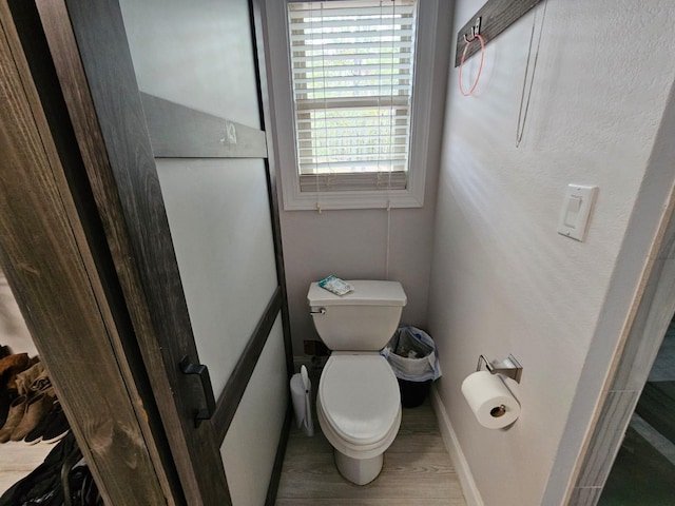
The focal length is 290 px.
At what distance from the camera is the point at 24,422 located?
116cm

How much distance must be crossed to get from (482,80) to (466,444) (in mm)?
1537

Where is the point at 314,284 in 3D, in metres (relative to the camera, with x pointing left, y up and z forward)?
(0.13, -0.18, 1.68)

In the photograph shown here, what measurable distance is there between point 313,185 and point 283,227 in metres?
0.31

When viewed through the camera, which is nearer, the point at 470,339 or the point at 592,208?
the point at 592,208

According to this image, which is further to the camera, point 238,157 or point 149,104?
point 238,157

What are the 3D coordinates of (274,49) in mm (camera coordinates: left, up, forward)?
(317, 1031, 1444)

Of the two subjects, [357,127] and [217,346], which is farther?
[357,127]

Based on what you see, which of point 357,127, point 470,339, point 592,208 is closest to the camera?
point 592,208

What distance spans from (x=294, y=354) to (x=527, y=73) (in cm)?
189

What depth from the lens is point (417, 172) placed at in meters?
1.62

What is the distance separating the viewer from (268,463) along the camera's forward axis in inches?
48.3

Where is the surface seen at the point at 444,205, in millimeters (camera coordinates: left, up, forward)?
(-574, 257, 1532)

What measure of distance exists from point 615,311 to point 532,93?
61 cm

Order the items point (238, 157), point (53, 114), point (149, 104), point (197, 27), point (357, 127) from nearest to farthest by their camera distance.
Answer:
point (53, 114) < point (149, 104) < point (197, 27) < point (238, 157) < point (357, 127)

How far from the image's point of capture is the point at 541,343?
78 centimetres

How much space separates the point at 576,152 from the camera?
65 cm

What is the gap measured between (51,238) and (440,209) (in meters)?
1.56

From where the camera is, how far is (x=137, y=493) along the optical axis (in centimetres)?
61

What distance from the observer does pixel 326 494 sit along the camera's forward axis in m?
1.33

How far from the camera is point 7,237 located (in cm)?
43

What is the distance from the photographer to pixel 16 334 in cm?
141

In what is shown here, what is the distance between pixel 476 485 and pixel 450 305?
756 millimetres
